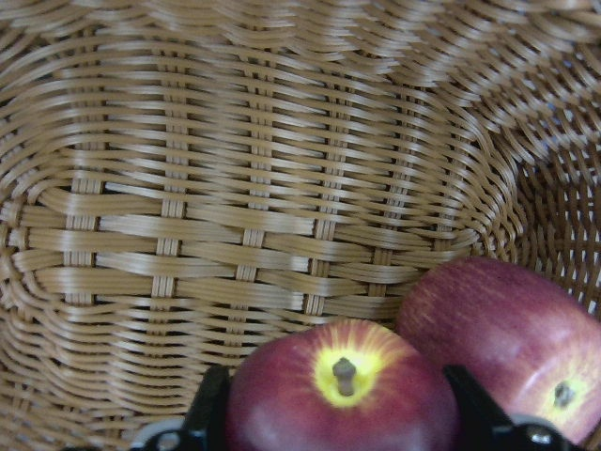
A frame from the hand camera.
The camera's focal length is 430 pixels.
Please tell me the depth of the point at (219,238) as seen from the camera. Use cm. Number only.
18.4

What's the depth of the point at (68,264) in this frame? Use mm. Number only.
175

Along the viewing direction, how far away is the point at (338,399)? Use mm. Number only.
124

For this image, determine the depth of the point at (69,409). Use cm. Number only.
18.9

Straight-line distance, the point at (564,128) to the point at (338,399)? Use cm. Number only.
14.8

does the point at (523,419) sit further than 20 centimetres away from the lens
no

